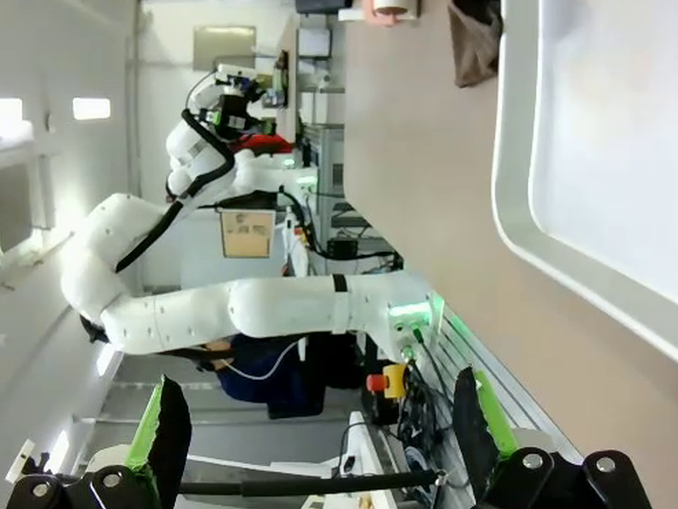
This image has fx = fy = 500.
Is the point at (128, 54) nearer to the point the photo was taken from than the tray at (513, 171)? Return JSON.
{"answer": false}
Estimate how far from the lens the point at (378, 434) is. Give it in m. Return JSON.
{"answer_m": 1.10}
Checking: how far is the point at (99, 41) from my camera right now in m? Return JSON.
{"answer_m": 4.11}
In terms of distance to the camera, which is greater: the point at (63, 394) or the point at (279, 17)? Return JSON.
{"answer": "point at (279, 17)"}
